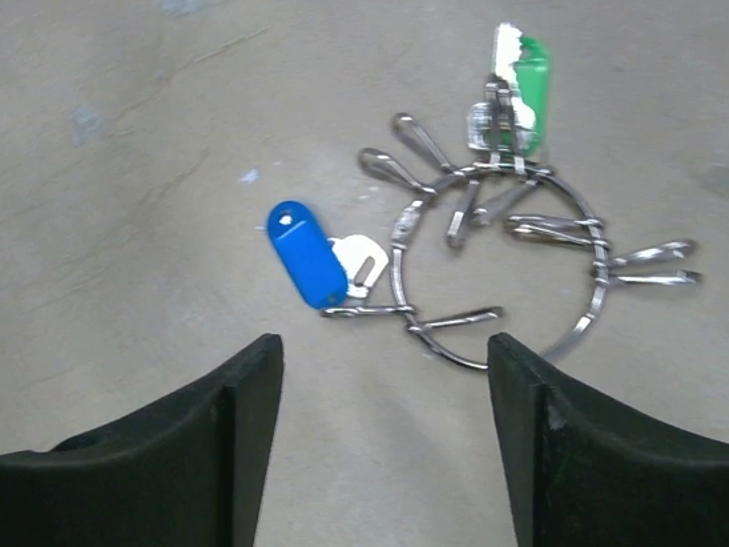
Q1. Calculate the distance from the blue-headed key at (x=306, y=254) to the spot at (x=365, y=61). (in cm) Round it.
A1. 9 cm

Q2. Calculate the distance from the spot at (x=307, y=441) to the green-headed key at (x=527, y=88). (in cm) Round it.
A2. 17 cm

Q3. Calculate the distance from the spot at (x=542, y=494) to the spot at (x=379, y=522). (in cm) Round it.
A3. 13 cm

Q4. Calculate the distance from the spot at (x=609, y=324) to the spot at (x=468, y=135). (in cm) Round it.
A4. 9 cm

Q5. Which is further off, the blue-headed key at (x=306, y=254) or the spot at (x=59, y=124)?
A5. The spot at (x=59, y=124)

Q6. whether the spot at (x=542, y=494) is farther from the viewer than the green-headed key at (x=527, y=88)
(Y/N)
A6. N

